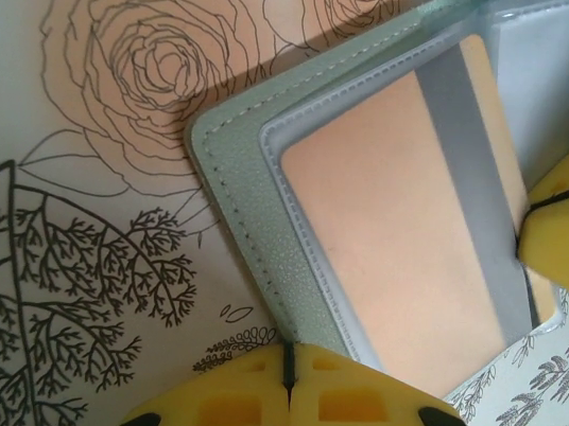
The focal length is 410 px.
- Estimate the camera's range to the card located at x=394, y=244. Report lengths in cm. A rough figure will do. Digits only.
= 10
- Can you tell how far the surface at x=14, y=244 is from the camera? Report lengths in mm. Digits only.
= 62
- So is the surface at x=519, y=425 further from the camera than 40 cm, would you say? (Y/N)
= N
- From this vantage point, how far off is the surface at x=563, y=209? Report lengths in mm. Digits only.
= 104
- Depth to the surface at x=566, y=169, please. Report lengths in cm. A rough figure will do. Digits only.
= 12
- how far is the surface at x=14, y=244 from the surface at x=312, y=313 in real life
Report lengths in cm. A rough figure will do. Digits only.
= 6
